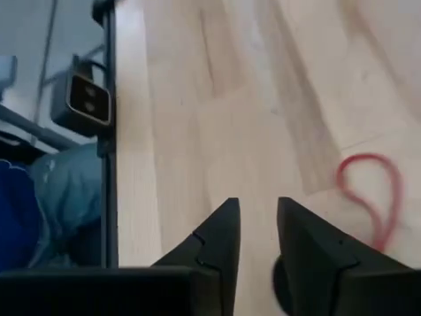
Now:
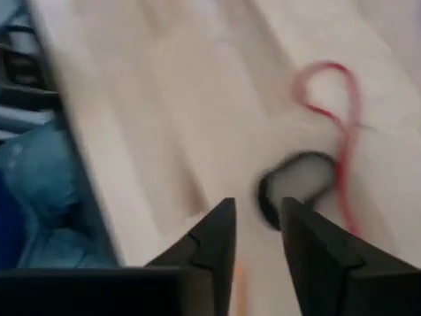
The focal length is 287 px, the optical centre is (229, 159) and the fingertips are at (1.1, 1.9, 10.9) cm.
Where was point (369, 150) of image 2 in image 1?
[400, 246]
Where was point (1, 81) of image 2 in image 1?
[66, 104]
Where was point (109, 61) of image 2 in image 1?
[165, 107]
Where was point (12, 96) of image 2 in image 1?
[70, 117]
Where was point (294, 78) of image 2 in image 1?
[338, 164]
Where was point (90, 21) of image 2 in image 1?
[160, 70]
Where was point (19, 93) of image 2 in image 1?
[78, 117]
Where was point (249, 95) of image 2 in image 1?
[289, 168]
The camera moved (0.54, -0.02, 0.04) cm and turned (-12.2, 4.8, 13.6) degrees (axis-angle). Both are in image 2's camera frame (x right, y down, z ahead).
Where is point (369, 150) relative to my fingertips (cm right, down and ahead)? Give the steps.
In image 1: (400, 246)
Lens distortion: small
Corrected for the turn = (400, 246) rotated by (12.2, -4.8, -13.6) degrees = (373, 144)
Parallax in y = 144 - 150 = -6 px, too small to triangulate
Estimated depth ~ 15.7 cm
Right of the camera = (x - centre x) * depth / focal length = (369 - 229) * 15.7 / 287 = 7.7 cm
Down from the camera = (y - centre y) * depth / focal length = (150 - 159) * 15.7 / 287 = -0.5 cm
Offset = (right, down, depth) - fingertips = (7.7, -0.5, 15.7) - (1.1, 1.9, 10.9) = (6.6, -2.4, 4.8) cm
Is that point where the fingertips would close? no
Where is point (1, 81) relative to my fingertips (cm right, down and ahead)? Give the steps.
In image 1: (66, 104)
Lens distortion: small
Corrected for the turn = (66, 104) rotated by (12.2, -4.8, -13.6) degrees = (6, 81)
Parallax in x = 6 - 1 = 5 px, too small to triangulate
Estimated depth ~ 21.8 cm
Right of the camera ~ -17.6 cm
Down from the camera ~ -6.0 cm
Offset = (right, down, depth) - fingertips = (-17.6, -6.0, 21.8) - (1.1, 1.9, 10.9) = (-18.7, -7.9, 10.9) cm
Is that point where the fingertips would close? no
